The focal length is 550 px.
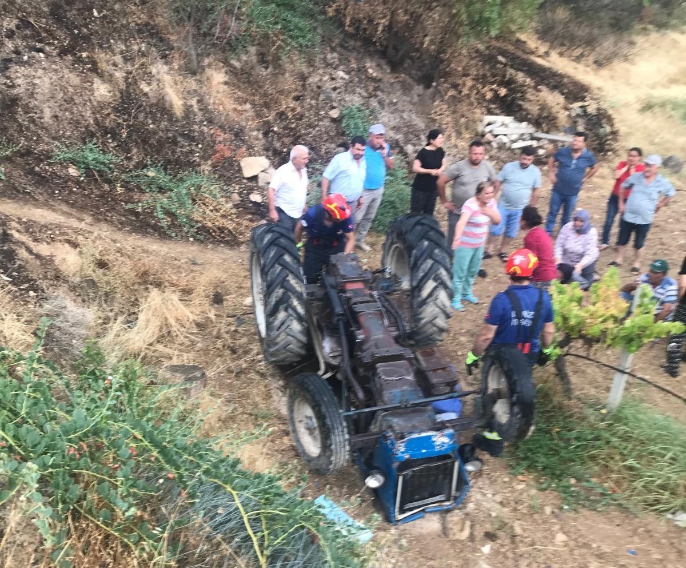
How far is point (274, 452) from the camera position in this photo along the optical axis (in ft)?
13.7

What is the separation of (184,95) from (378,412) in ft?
22.4

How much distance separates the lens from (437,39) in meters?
9.98

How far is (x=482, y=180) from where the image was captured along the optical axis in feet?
21.1

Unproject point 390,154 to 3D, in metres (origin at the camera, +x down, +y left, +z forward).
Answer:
(-2.29, -0.84, 9.70)

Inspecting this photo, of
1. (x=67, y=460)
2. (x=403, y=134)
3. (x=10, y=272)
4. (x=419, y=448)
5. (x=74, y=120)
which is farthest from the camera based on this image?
(x=403, y=134)

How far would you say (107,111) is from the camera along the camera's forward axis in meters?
7.81

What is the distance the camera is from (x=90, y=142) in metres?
7.46

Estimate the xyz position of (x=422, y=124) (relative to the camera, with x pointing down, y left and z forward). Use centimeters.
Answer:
(-300, -149, 1033)

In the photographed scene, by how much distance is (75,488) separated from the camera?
8.11ft

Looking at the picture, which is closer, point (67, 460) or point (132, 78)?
point (67, 460)

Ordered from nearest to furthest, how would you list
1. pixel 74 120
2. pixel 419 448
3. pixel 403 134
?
pixel 419 448 → pixel 74 120 → pixel 403 134

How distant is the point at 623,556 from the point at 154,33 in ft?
29.9

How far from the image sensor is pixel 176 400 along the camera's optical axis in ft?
13.7

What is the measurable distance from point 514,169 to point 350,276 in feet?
10.9

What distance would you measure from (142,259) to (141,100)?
10.4 feet

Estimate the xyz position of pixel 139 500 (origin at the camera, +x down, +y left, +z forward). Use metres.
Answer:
(1.06, 0.99, 2.67)

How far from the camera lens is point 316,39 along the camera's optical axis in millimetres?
10078

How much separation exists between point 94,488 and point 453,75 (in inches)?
401

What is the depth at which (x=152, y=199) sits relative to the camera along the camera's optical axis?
741 cm

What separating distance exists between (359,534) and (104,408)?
1.64 metres

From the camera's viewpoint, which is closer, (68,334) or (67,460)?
(67,460)

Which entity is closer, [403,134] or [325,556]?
[325,556]
